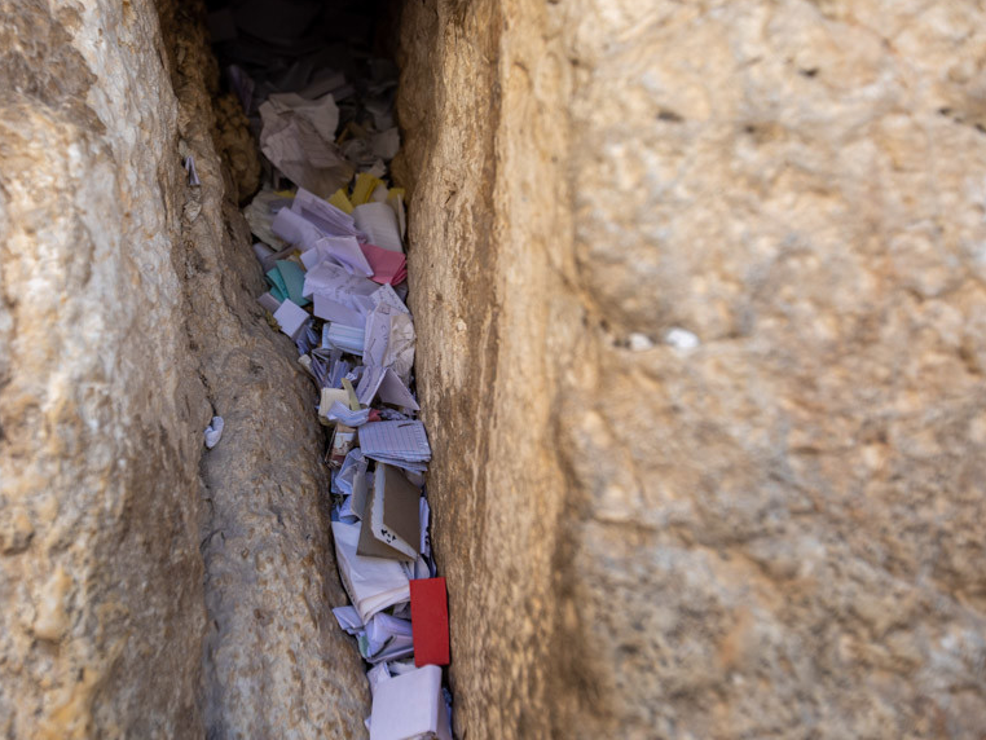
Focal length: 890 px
Q: What is the distance between the camera and the white paper slip at (368, 575) in cm? Round it. Just the number.
A: 48
Q: How far do you reckon the brown cardboard piece at (391, 516) is from the white paper slip at (368, 575) in cm? Round it. Just the number.
A: 3
Q: From the camera, how far is point (594, 64) in cm? Round it. Just the number.
A: 31
Q: Tell me the distance from the camera to the brown cardboard piece at (391, 516). (in cm) Round it. Just the number.
A: 48
Q: Which is closer to where the photo was taken from, the red paper slip at (430, 621) or point (118, 448)?
A: point (118, 448)
Q: For this image, is point (612, 215) less than 60 cm away from the camera? Write 1 for yes and 0 for no.
A: 1
Q: What's the depth of point (619, 612) in this frame in cm? Round it. Just the number.
A: 31
Q: What distance is there between point (619, 612) and the red paper slip at (430, 621) in cm? Round it. Just the number.
A: 18
